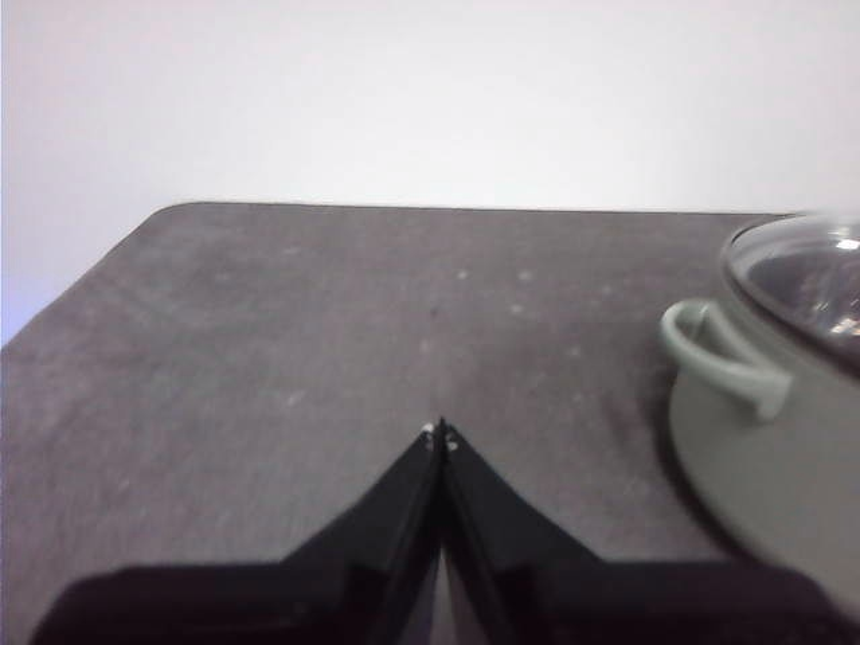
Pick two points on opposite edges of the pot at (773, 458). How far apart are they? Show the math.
Physical span ~ 19.0 cm
Edge pixels: (759, 226), (759, 558)
Span in the image = 558 - 226 = 332 px
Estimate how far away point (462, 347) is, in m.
0.499
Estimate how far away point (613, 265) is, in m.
0.639
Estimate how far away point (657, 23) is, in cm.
66.6
